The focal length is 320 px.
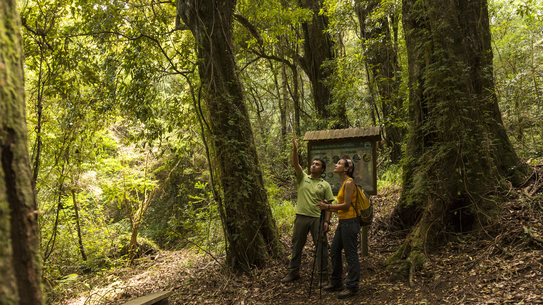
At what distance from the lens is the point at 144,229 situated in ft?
45.5

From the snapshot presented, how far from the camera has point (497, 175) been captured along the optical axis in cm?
517

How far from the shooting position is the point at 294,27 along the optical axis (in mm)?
11547

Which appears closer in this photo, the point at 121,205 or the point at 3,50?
the point at 3,50

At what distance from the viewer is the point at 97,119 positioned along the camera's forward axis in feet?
21.2

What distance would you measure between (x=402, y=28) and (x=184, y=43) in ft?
20.9

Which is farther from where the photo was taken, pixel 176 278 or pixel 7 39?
pixel 176 278

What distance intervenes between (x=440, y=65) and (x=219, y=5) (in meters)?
4.15

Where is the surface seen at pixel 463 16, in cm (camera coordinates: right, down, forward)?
(337, -239, 554)

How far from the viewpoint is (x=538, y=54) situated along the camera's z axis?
9.43 meters

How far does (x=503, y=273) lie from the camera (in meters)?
3.87

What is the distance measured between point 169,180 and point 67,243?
4.10 metres

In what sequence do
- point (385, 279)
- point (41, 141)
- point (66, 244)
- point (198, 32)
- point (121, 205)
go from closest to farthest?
point (385, 279) < point (198, 32) < point (41, 141) < point (66, 244) < point (121, 205)

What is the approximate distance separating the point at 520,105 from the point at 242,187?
6.87 metres

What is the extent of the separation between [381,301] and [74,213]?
9283mm

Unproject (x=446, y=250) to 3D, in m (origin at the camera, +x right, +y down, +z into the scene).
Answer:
(2.65, 1.48, 4.76)

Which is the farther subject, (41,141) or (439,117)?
(41,141)

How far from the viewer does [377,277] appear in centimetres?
477

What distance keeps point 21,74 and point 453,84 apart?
544 centimetres

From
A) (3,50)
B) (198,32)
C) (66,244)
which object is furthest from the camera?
(66,244)

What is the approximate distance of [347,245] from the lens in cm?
415

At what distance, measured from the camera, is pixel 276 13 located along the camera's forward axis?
8.41 meters

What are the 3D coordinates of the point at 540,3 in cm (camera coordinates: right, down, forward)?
(807, -447, 946)
